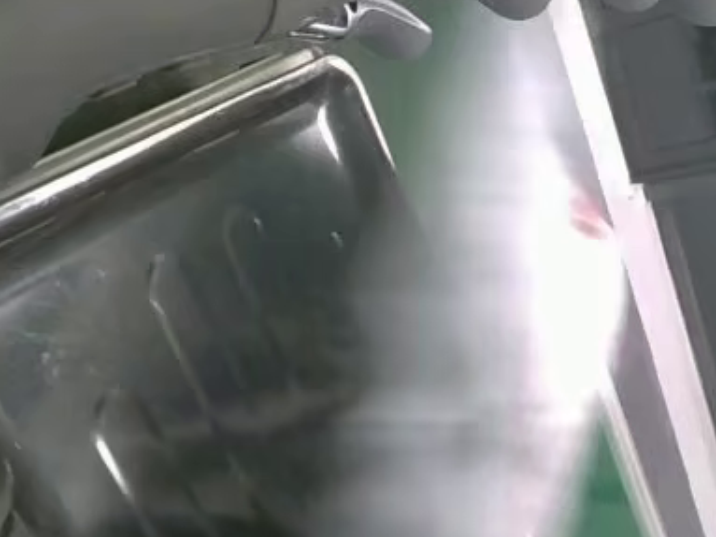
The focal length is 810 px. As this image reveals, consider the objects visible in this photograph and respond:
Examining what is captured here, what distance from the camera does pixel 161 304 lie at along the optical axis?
26.0cm

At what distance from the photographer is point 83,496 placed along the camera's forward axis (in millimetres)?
227

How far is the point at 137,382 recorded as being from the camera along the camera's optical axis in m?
0.247

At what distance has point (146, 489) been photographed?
24.4cm

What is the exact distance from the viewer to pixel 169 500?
251mm

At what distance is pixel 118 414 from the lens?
0.240 meters

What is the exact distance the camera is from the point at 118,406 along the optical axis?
240 mm

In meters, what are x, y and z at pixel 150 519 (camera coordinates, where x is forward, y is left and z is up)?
(0.243, 0.059, -0.072)

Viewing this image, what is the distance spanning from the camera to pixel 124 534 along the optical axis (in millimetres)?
235

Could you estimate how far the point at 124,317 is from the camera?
24.6 cm
